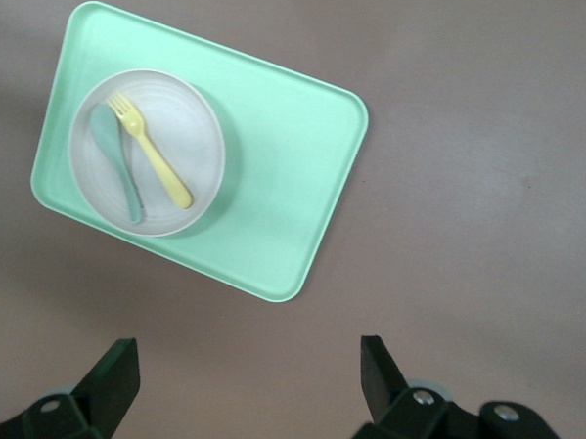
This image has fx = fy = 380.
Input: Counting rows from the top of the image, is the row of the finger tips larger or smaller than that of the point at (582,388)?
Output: The row number is smaller for the finger tips.
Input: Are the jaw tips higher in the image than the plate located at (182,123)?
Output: No.
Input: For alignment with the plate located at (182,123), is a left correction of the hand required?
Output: yes
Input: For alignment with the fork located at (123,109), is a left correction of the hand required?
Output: yes
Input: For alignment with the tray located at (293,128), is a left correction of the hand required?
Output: no
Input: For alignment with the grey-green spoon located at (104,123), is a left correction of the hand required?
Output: yes
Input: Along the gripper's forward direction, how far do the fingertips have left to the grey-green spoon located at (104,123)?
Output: 30.2 cm in the pointing direction.
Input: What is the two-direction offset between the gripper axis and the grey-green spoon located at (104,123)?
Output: You'd move 19.0 cm left and 12.4 cm up.
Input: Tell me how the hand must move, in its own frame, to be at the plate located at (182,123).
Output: Shift 9.9 cm left, 12.4 cm up and 31.2 cm forward.
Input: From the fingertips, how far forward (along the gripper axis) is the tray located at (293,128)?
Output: Close to 29.5 cm.
